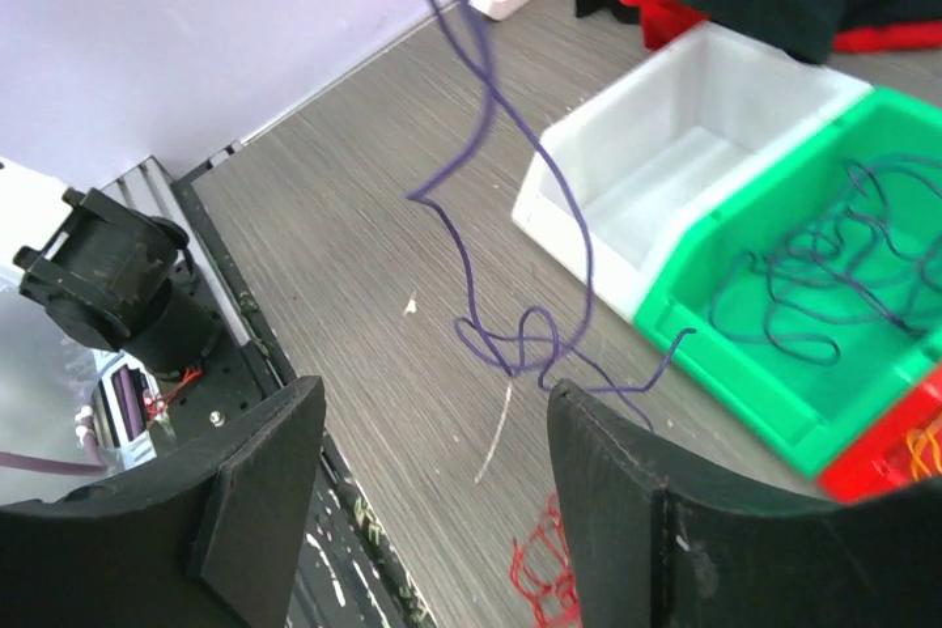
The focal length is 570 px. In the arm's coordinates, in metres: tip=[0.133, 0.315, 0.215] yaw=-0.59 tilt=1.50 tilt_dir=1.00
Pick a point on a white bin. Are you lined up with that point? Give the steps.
White bin: pixel (705, 114)
Where the gripper would land if it went straight down: (545, 563)
Gap right in the image ≈ 0.158 m
Gap up in the image ≈ 0.301 m
Image right, in the arm's axes = (cos(yaw), sin(yaw)) = (cos(-0.59), sin(-0.59)) = (0.831, -0.556)
Image up, in the arm's axes = (-sin(yaw), cos(yaw)) = (0.556, 0.831)
Move = gap right × image right + gap up × image up = 0.158 × (0.831, -0.556) + 0.301 × (0.556, 0.831) = (0.299, 0.162) m
Target = tip + move = (0.133, 0.315) + (0.299, 0.162) = (0.432, 0.477) m
Distance to move = √(0.299² + 0.162²) = 0.340 m
Lined up (within 0.02 m)? 0.340 ≥ 0.02, so no
